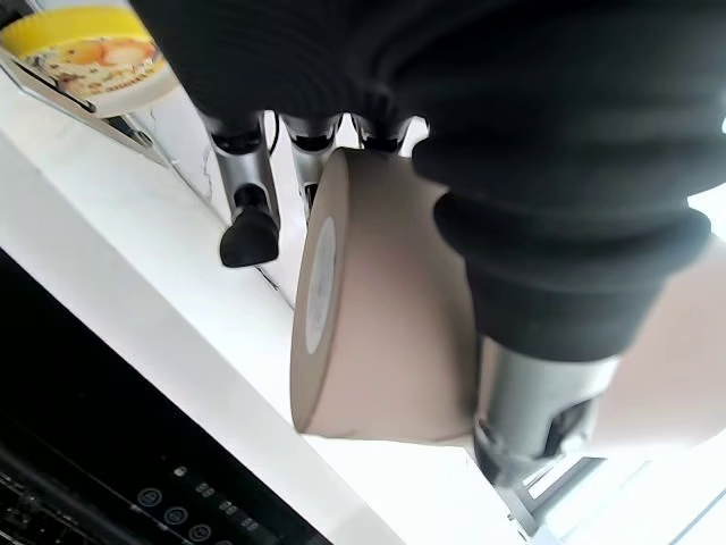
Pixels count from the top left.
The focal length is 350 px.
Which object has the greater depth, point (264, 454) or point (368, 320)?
Point (264, 454).
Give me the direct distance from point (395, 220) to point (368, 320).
2.6 cm.
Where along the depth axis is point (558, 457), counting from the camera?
8.4 cm.
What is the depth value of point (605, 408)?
9.8 cm.
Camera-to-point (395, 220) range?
8.7 cm.
